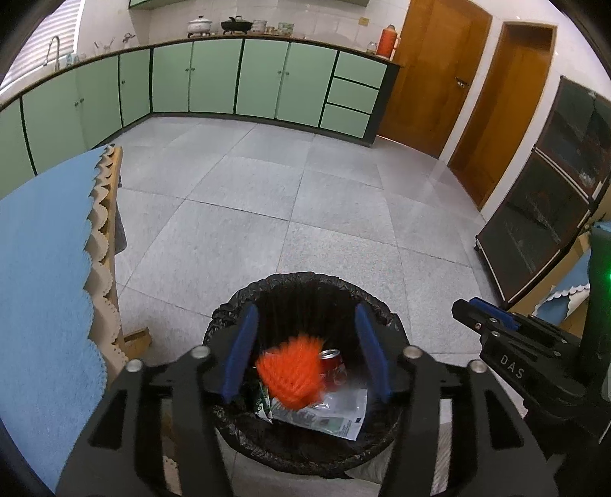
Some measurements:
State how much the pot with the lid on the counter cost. The photo can't show what the pot cost.
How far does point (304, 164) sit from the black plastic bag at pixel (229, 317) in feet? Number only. 3.9
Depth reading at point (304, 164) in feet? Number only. 4.4
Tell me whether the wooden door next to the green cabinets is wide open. No, it's shut.
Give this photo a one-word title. Kitchen
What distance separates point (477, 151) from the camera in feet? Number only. 5.8
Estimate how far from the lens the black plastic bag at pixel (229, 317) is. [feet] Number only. 1.1
